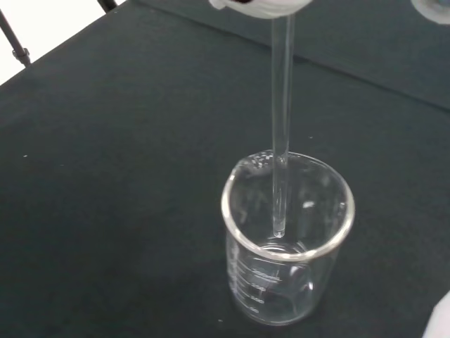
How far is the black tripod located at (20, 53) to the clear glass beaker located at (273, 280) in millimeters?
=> ~993 mm
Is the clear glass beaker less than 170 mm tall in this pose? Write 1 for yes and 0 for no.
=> 1
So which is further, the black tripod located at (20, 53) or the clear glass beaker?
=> the black tripod
